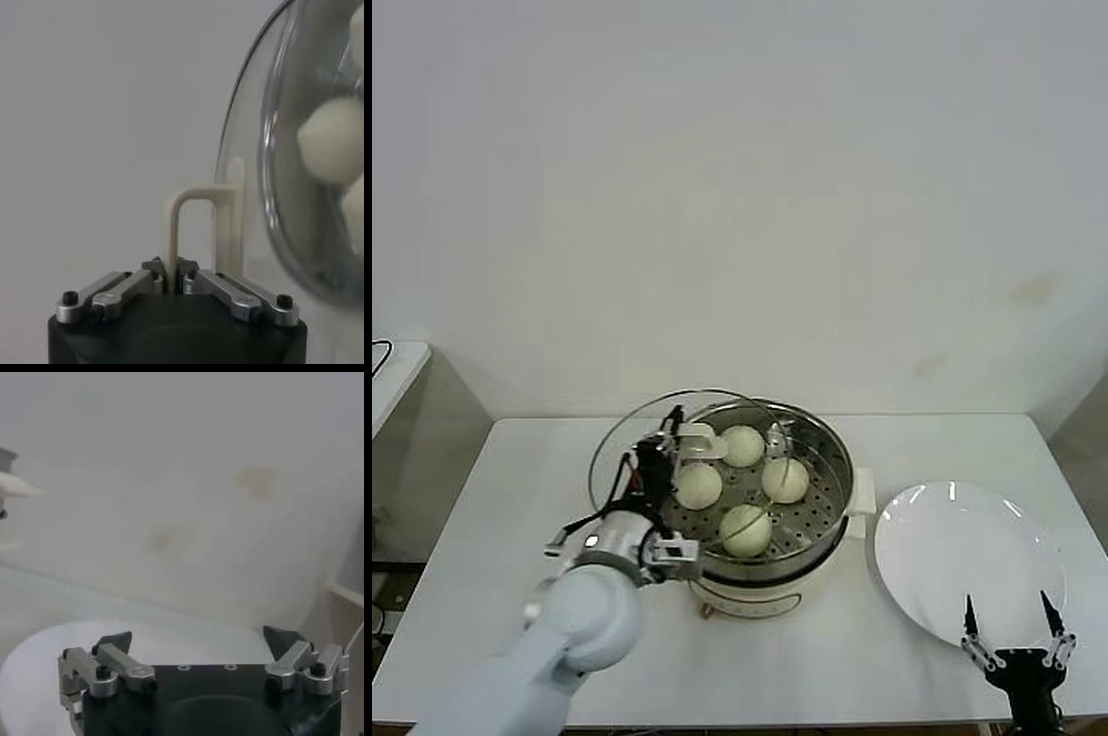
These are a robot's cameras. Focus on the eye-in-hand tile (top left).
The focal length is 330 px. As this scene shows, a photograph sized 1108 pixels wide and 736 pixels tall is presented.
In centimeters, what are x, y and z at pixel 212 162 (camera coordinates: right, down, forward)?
(4.8, -3.2, 52.4)

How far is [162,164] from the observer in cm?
51.2

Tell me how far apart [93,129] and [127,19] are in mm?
179

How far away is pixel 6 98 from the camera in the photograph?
1.579 ft

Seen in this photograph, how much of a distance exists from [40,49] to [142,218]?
1.000 ft

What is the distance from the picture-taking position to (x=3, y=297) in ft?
1.53

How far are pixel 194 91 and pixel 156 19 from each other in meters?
0.13

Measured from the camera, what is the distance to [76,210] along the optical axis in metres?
0.49

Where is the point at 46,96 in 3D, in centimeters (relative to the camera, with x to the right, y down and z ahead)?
(-20.9, -13.2, 48.8)

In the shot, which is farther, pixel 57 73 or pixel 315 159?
pixel 57 73

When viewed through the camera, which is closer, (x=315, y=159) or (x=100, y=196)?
(x=315, y=159)

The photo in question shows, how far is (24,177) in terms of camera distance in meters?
0.48

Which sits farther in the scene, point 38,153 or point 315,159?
point 38,153

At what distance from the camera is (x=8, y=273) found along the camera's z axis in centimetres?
46.9

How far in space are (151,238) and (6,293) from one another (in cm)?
23.2

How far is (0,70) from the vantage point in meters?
0.48

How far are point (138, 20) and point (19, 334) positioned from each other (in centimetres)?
51.2

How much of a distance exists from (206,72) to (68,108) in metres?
0.22

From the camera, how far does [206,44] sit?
0.52 meters

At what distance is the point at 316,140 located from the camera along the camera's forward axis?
0.28 meters

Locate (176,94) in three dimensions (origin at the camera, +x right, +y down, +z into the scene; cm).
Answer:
(-1.0, -13.9, 51.8)
